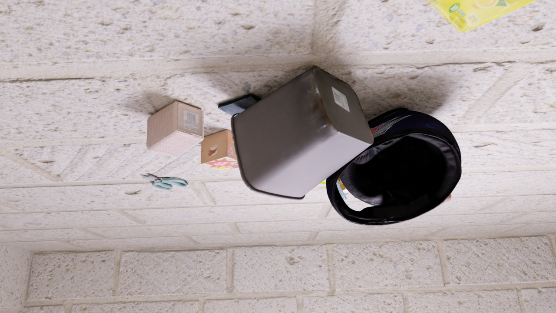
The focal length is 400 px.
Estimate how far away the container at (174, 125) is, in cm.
90.7
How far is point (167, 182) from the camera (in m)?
1.396
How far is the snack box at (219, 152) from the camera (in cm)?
106.7
